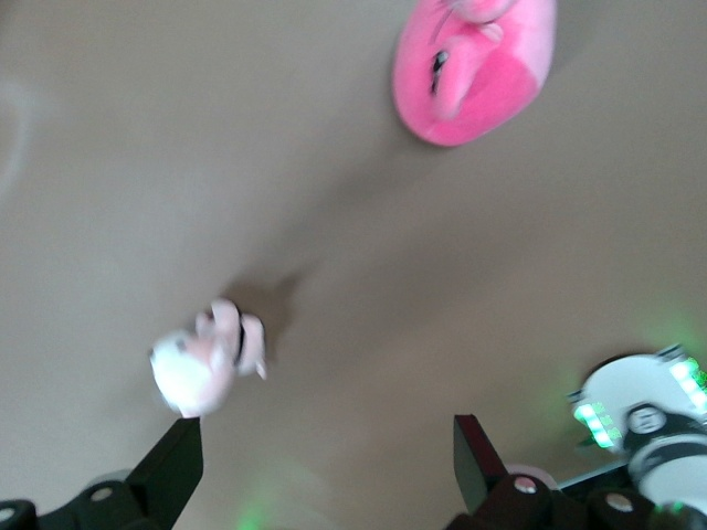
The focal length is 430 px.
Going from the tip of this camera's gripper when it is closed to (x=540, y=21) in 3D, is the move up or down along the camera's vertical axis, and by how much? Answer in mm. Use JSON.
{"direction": "up", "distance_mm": 272}

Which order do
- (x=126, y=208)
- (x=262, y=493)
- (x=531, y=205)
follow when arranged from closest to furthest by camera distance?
1. (x=531, y=205)
2. (x=126, y=208)
3. (x=262, y=493)

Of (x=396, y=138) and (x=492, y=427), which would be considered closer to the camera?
(x=396, y=138)

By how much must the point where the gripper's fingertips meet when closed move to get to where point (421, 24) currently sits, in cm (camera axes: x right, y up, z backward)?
(7.1, 28.4, -22.9)

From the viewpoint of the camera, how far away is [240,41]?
50.7cm

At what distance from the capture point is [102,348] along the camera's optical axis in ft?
2.521

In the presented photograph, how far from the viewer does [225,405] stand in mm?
809

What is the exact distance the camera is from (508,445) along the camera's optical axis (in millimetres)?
791

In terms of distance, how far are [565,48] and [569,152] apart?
122 mm

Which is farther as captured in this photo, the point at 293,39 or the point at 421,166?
the point at 421,166

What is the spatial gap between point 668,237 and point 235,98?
0.602 metres

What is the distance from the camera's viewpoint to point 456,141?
18.46 inches

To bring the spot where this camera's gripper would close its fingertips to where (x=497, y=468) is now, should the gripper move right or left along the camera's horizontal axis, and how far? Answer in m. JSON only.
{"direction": "right", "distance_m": 0.049}

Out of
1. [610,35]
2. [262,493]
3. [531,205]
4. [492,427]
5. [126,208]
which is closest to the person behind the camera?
[610,35]

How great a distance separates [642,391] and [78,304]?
35.92 inches

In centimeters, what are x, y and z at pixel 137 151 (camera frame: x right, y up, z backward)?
(-30.2, 15.9, -58.6)

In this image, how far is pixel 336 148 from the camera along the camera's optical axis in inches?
21.99

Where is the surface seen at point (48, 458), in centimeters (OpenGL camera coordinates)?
(-68.6, -42.8, -94.3)

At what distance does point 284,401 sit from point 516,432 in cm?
42.7

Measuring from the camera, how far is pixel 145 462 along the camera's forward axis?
4.69 inches

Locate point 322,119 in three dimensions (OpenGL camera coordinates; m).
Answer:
(-0.043, 0.187, -0.543)

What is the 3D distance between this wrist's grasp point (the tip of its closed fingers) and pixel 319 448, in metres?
0.746

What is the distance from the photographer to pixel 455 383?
731 mm

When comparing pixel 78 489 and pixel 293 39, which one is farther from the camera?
pixel 78 489

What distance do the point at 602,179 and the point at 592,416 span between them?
385 millimetres

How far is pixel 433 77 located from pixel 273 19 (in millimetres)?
231

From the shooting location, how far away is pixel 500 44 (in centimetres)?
35.8
